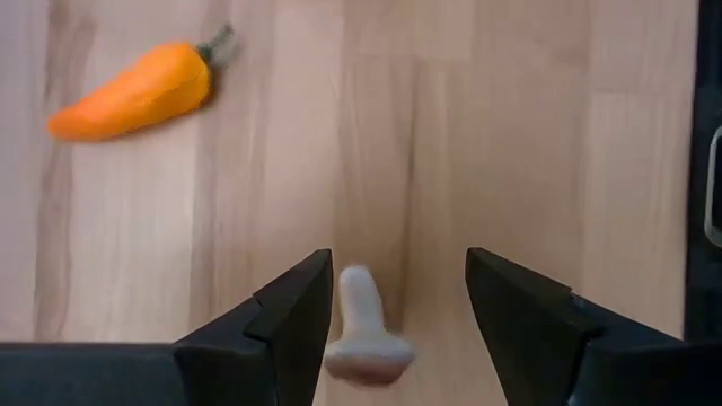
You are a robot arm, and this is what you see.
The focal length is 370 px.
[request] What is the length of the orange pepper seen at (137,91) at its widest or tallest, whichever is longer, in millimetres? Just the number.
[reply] 57
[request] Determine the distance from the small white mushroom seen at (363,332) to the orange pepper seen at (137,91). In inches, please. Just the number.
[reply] 3.9
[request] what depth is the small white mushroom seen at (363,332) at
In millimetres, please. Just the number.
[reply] 115
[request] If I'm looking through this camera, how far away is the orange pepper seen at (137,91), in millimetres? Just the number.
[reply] 106
